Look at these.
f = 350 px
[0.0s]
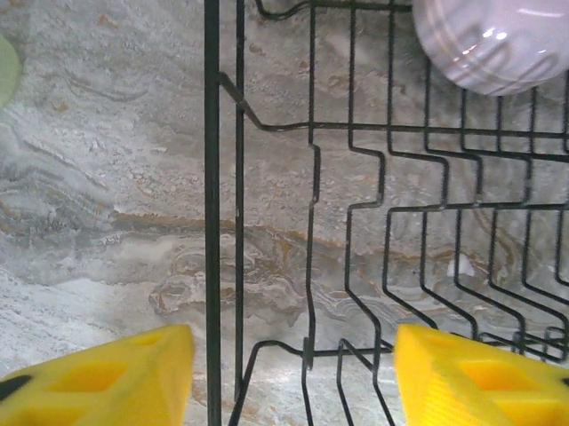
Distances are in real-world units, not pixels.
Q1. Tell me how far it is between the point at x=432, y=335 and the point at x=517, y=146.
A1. ~24.1 cm

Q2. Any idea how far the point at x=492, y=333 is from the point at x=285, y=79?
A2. About 24.7 cm apart.

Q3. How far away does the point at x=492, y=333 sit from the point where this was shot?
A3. Maybe 26.9 cm.

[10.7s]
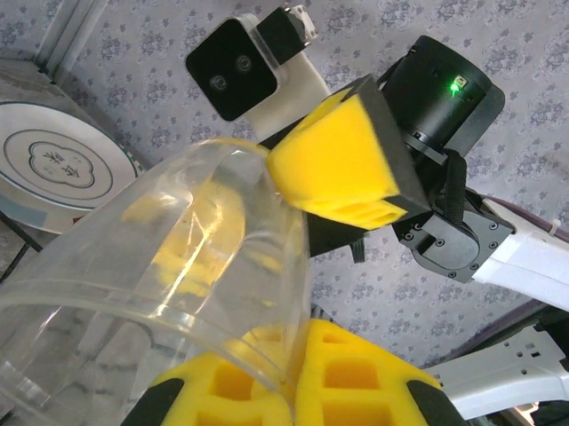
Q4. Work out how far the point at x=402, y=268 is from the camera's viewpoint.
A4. It's roughly 70.5 cm from the lens.

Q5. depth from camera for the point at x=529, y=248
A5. I'd estimate 27.2 cm.

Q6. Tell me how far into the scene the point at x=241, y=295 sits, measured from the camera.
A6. It's about 6.5 cm away.

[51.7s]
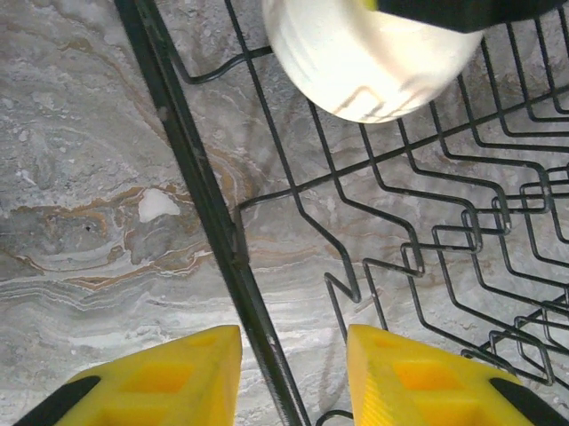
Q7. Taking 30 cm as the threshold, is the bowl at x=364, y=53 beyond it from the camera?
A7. No.

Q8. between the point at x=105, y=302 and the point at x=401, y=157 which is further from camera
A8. I'd go with the point at x=401, y=157.

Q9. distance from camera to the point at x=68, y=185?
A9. Estimated at 18.1 cm.

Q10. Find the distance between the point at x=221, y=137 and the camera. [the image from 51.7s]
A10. It's about 20.2 cm away.

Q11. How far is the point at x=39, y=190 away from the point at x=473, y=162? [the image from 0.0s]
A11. Roughly 30.2 cm.

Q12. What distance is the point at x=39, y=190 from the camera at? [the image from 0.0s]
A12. About 22.5 cm.

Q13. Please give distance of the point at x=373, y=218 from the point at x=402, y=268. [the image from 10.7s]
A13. Around 61.9 cm, point to point.

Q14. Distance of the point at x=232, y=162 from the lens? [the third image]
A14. I'd say 20.5 cm.

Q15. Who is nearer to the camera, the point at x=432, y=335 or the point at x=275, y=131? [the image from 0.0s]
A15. Closer: the point at x=432, y=335

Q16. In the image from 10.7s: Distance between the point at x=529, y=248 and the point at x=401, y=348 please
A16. They're about 57.1 cm apart.

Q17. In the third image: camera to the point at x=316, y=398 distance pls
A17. Somewhere near 22.8 cm.

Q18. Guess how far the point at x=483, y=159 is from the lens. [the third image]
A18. Its depth is about 25.1 cm.

